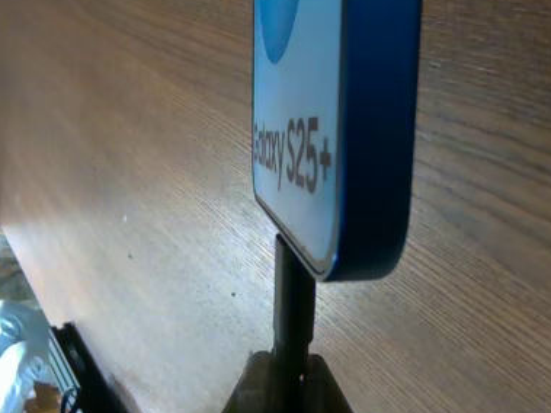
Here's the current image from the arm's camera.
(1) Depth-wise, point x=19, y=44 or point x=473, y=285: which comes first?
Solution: point x=473, y=285
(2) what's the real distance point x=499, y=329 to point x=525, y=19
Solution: approximately 3.6 in
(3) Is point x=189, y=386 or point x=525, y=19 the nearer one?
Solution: point x=525, y=19
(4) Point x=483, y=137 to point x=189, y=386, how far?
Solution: approximately 10.0 in
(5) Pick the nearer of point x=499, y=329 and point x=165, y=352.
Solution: point x=499, y=329
